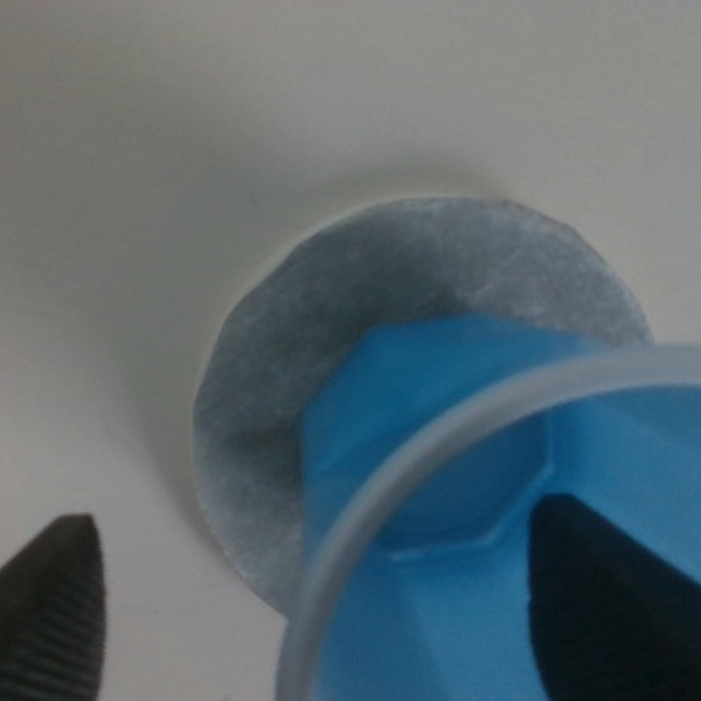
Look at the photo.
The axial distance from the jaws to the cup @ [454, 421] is 4.3 centimetres.
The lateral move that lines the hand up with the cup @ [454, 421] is 2.5 centimetres right.
